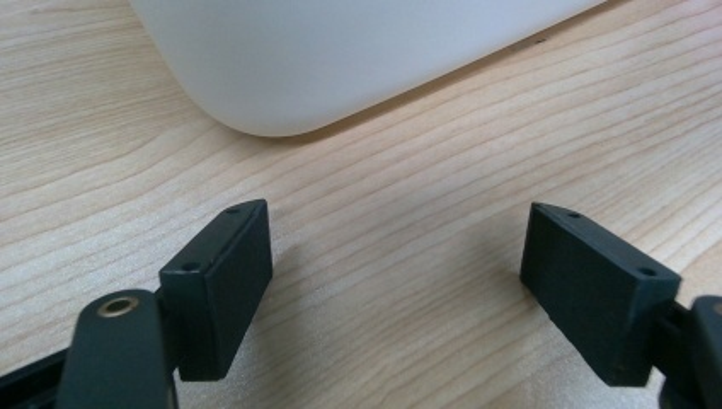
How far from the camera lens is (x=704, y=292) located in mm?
105

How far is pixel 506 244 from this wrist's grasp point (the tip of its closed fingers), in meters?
0.04

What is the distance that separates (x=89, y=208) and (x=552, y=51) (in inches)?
7.25

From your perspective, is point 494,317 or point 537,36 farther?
point 537,36

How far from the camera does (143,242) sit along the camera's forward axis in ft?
0.37

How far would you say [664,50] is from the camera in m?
0.15

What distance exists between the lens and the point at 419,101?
5.55 inches

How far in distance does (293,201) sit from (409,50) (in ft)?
0.19

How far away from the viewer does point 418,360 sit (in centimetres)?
9.8

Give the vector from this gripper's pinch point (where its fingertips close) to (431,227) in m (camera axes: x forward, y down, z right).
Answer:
(0.003, 0.000, 0.013)

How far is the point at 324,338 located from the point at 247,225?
0.04m

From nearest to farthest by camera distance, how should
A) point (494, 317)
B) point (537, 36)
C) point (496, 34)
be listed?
point (494, 317) → point (496, 34) → point (537, 36)

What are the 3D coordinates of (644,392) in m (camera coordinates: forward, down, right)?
(0.082, 0.042, 0.063)

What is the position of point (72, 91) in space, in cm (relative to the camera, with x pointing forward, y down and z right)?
(14.3, -4.4, -11.2)

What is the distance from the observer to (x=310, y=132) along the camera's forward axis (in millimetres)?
133

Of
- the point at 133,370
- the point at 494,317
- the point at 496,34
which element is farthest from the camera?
the point at 496,34

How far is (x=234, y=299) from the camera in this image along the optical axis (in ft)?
0.23

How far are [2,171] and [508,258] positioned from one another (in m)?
0.17

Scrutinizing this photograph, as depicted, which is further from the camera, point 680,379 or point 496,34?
point 496,34

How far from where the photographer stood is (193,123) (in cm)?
13.6

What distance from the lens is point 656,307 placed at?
0.204ft

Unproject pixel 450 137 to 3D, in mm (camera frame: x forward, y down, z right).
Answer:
(133, -24, 32)

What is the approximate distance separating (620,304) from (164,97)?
0.15 metres

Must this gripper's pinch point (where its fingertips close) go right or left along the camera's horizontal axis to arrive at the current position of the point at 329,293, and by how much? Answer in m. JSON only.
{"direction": "left", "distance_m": 0.019}

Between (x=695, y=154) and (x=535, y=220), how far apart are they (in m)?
0.09

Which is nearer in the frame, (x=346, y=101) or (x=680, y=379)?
(x=680, y=379)

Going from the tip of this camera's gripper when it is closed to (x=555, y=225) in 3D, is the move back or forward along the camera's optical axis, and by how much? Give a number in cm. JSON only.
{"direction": "back", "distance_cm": 3.2}
